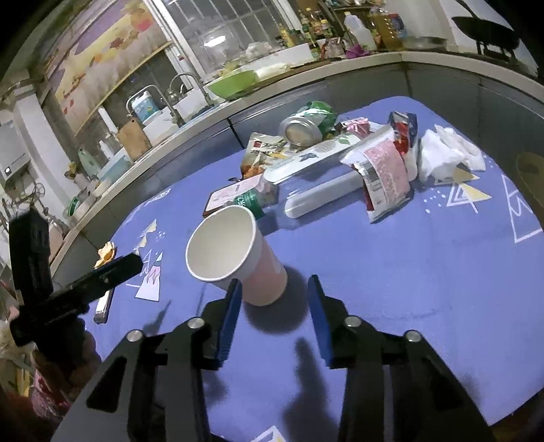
- Could you estimate how far the spot at (x=245, y=292) is from the camera?
- 16.2 cm.
- What's the camera's distance to the spot at (x=353, y=95)?
- 62.2 cm.
- does the spot at (x=212, y=71) exceed 40 cm in distance from the camera
- Yes.
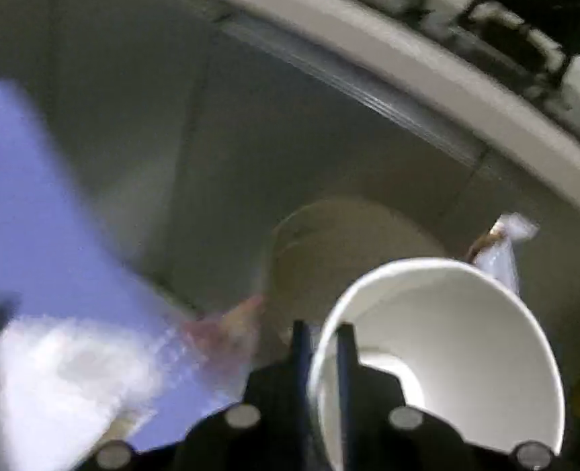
- Could you estimate how far the spot at (x=14, y=411) is from the camera?
- 16.2 cm.
- What's the camera's distance to the spot at (x=117, y=49)?
- 59.2 cm.
- does the spot at (x=460, y=31) exceed 79 cm in distance from the camera
- No.
